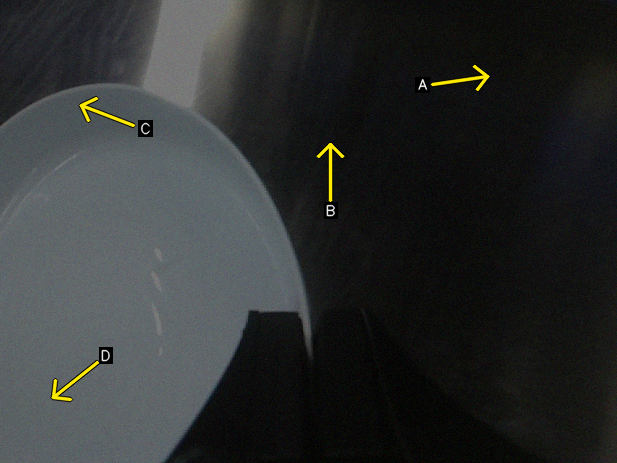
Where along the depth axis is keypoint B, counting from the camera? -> That's 28.6cm.
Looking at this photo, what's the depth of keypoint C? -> I'd say 16.4cm.
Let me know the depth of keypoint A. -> 30.2cm or so.
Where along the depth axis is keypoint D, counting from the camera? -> Estimated at 16.1cm.
